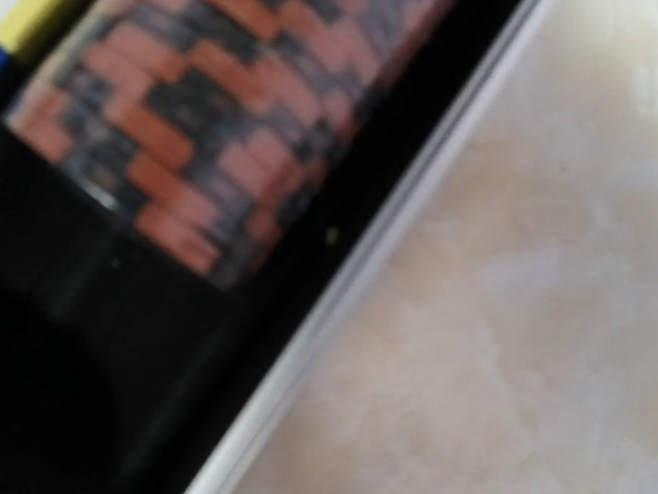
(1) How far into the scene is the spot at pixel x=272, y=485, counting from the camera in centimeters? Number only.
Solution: 10.8
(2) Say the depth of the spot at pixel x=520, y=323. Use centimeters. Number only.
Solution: 12.6
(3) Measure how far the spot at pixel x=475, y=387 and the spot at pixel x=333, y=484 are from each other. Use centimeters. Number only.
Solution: 3.8
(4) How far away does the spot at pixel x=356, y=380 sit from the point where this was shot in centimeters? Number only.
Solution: 11.3
